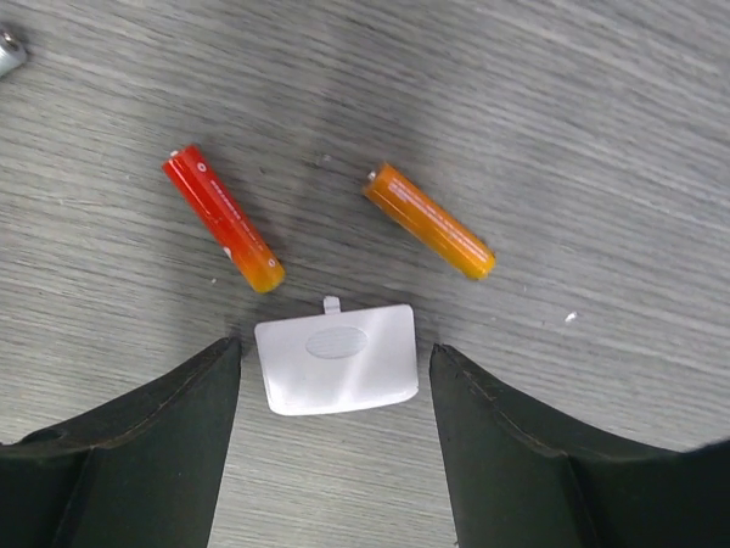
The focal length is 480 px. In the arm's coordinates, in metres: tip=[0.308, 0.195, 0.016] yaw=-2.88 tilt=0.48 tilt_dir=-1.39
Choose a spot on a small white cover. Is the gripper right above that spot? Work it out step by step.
Small white cover: at (333, 362)
Going straight down, the gripper lands at: (333, 347)
Gap right in the image ≈ 0.001 m
Gap up in the image ≈ -0.005 m
Image right, in the arm's axes = (cos(yaw), sin(yaw)) = (cos(-2.88), sin(-2.88)) = (-0.966, -0.259)
Image up, in the arm's axes = (-sin(yaw), cos(yaw)) = (0.259, -0.966)
Move = gap right * image right + gap up * image up = 0.001 * (-0.966, -0.259) + (-0.005) * (0.259, -0.966) = (-0.002, 0.005) m
Target = tip + move = (0.308, 0.195) + (-0.002, 0.005) = (0.306, 0.200) m
Length of the move = sqrt((-0.002)^2 + 0.005^2) = 0.005 m
Lined up (within 0.02 m)? 0.005 < 0.02, so yes
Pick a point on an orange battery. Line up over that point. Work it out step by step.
Orange battery: at (187, 169)
Going straight down, the gripper lands at: (333, 347)
Gap right in the image ≈ -0.037 m
Gap up in the image ≈ 0.056 m
Image right, in the arm's axes = (cos(yaw), sin(yaw)) = (cos(-2.88), sin(-2.88)) = (-0.966, -0.259)
Image up, in the arm's axes = (-sin(yaw), cos(yaw)) = (0.259, -0.966)
Move = gap right * image right + gap up * image up = -0.037 * (-0.966, -0.259) + 0.056 * (0.259, -0.966) = (0.050, -0.045) m
Target = tip + move = (0.308, 0.195) + (0.050, -0.045) = (0.358, 0.150) m
Length of the move = sqrt(0.050^2 + (-0.045)^2) = 0.067 m
Lined up before moving (within 0.02 m)? 0.067 >= 0.02, so no
